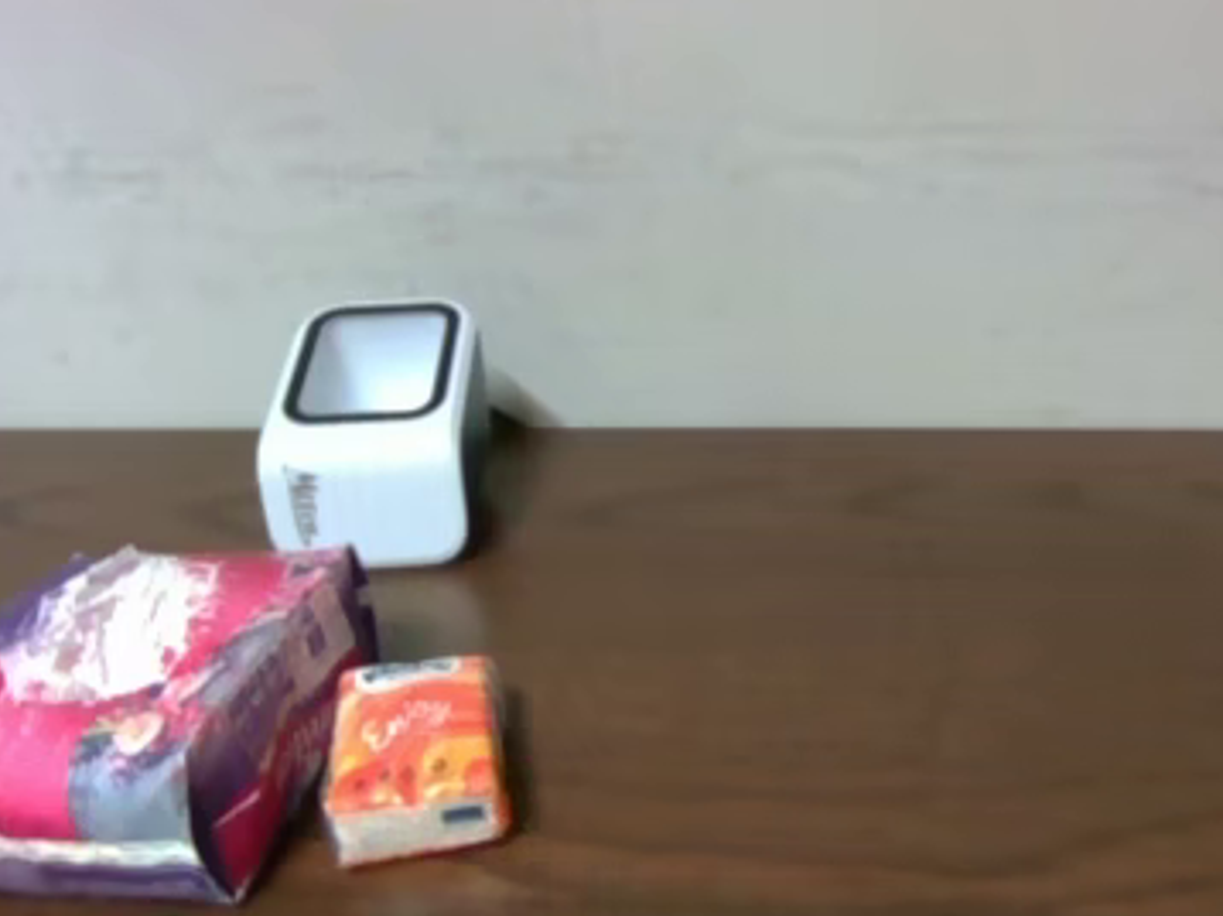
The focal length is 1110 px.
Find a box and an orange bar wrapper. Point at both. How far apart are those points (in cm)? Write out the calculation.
Box: pixel (87, 763), depth ≈ 29.8 cm
Orange bar wrapper: pixel (415, 798), depth ≈ 32.3 cm
Difference across the image ≈ 8.3 cm
Depth difference = 32.3 - 29.8 = 2.5 cm
Distance = sqrt(difference across the image^2 + depth difference^2) = sqrt(8.3^2 + 2.5^2) = 8.7 cm
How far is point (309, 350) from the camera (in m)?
0.503
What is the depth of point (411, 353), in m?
0.503
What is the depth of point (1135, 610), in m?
0.444
